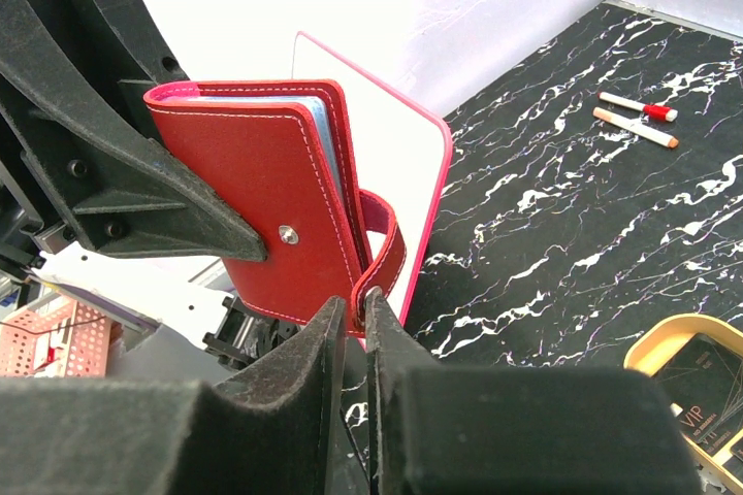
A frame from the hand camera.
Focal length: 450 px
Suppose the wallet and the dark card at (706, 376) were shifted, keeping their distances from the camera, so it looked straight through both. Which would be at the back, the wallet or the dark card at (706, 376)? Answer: The dark card
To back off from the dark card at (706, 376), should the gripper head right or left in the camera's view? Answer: Left
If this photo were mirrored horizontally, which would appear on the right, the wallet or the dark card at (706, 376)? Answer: The wallet
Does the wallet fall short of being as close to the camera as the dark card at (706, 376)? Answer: No
